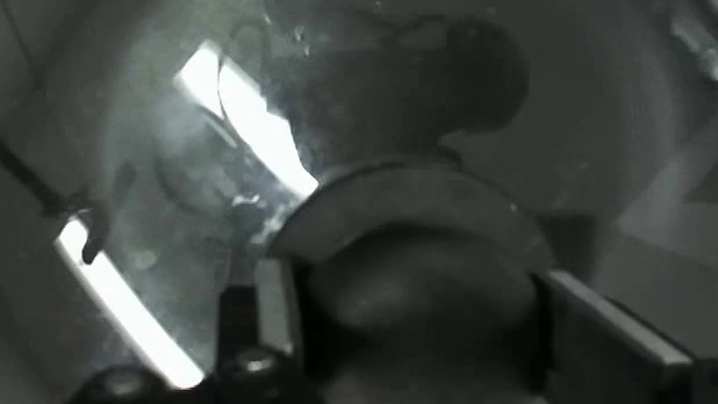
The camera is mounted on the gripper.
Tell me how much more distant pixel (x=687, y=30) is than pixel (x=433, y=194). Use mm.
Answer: 60 mm
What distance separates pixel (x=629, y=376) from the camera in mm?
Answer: 135 mm
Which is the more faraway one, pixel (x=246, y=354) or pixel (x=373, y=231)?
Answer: Pixel (x=373, y=231)
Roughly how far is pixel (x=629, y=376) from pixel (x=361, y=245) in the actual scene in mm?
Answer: 50 mm
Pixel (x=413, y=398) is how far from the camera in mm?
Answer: 152 mm
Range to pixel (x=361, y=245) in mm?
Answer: 159 mm
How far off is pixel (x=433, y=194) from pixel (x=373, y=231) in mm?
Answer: 18 mm
